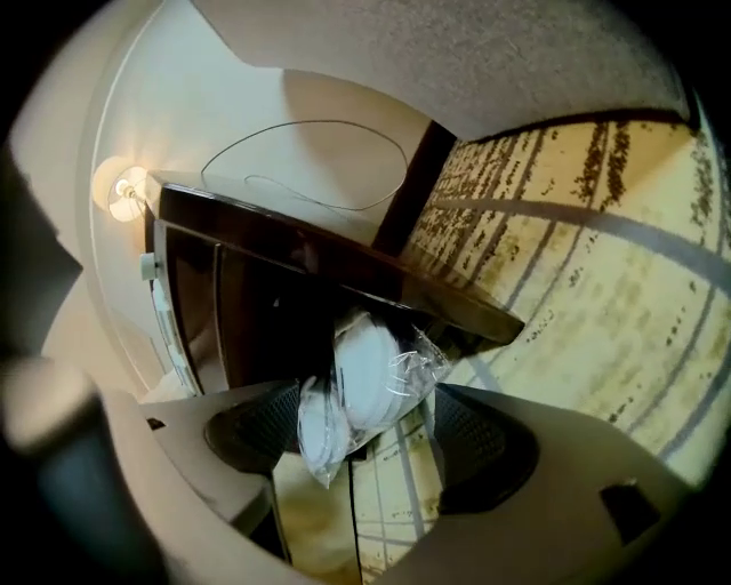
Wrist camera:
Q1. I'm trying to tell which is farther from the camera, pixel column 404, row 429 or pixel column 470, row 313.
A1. Pixel column 404, row 429.

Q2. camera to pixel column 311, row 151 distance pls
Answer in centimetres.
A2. 45.7 centimetres.

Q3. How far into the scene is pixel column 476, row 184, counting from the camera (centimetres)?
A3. 30.5 centimetres.

